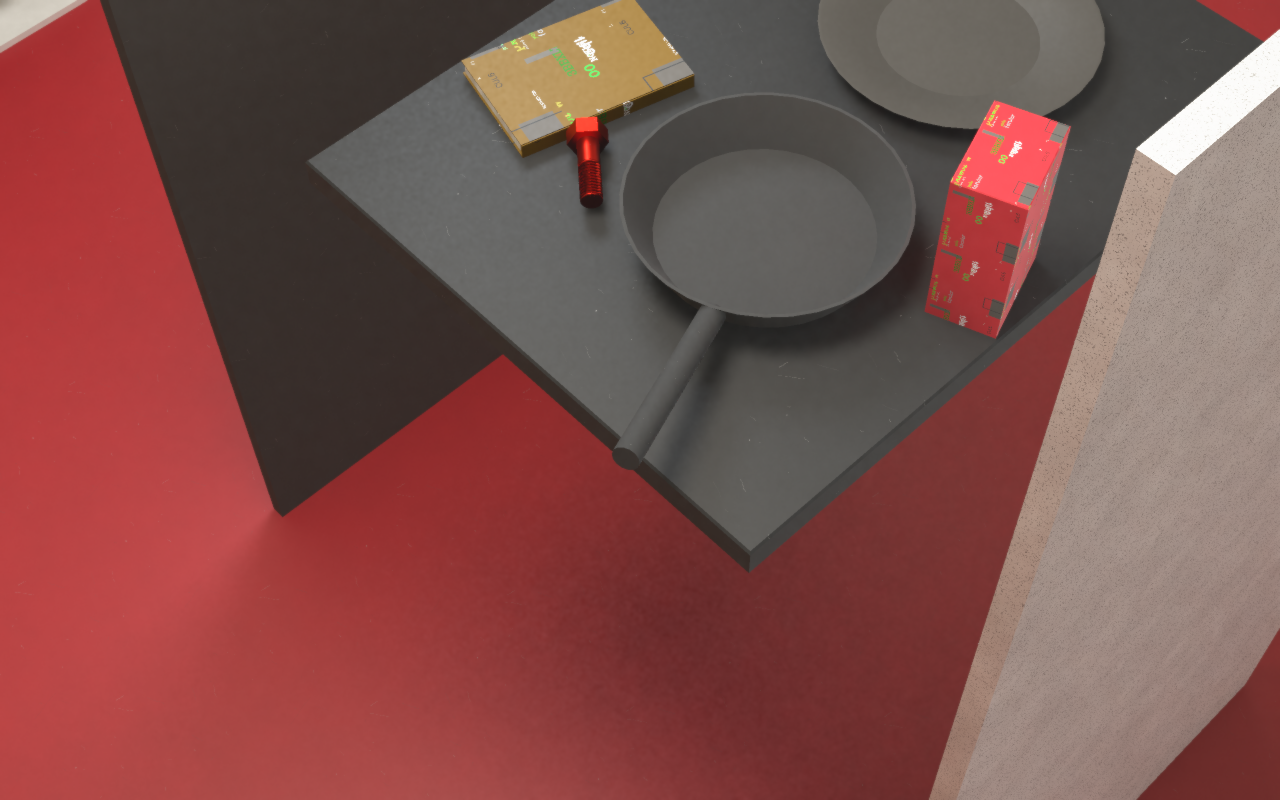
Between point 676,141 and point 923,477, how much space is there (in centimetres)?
105.0

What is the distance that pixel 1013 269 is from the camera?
1.353 m

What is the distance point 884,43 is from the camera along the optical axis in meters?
1.609

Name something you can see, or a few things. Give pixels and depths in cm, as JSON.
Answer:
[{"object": "book", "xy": [577, 74], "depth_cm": 157.4}, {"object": "box", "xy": [995, 217], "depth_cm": 131.8}]

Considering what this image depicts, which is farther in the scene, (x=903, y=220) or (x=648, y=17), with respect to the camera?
(x=648, y=17)

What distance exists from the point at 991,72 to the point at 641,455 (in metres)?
0.544

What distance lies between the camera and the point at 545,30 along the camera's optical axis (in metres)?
1.606

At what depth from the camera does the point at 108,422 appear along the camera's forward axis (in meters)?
2.508

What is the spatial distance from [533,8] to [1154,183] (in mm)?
1469

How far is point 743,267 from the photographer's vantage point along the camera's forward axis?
4.802 feet

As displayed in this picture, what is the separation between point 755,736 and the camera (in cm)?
223.0

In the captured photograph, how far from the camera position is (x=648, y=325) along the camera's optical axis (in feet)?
4.711

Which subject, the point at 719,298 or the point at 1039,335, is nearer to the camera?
the point at 719,298

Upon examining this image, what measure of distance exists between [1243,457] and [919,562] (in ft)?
3.730

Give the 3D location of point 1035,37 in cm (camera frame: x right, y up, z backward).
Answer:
(35.6, 32.6, -161.1)

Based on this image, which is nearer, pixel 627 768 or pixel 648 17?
pixel 648 17

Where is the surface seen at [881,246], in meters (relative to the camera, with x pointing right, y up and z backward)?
(0.198, 0.126, -1.466)

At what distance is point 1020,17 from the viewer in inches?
64.01
